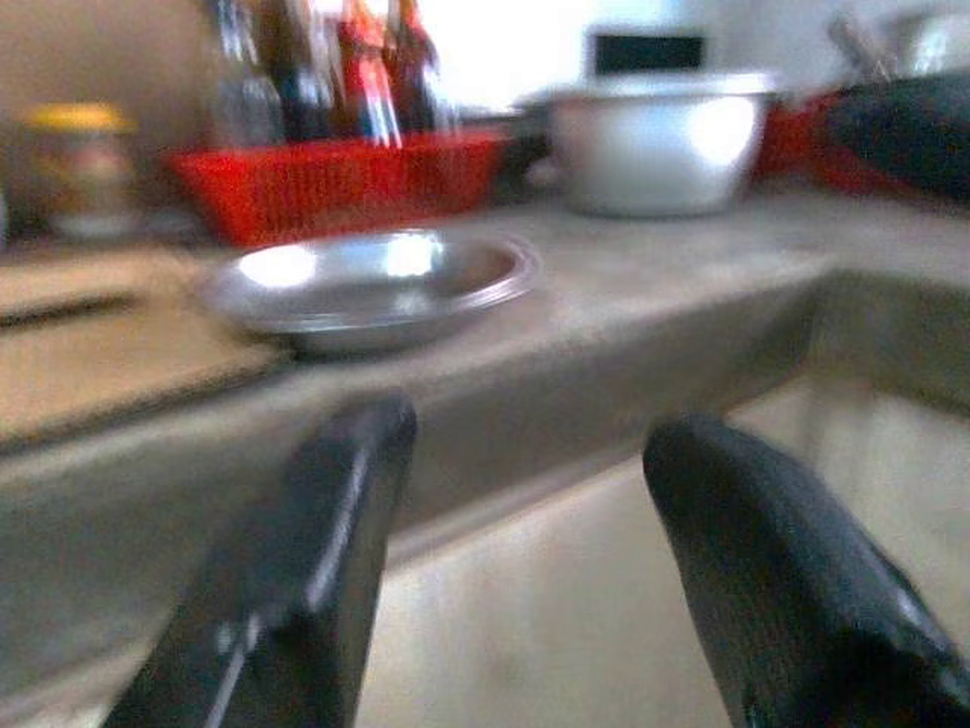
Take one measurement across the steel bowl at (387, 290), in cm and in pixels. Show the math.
True span: about 15.8 cm
Endpoints: (211, 310), (535, 274)
Span in pixels = sqrt((535 - 211)^2 + (310 - 274)^2) = 326 px
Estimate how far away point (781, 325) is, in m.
0.404
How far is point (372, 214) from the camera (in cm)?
59.1
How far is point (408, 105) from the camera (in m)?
0.603
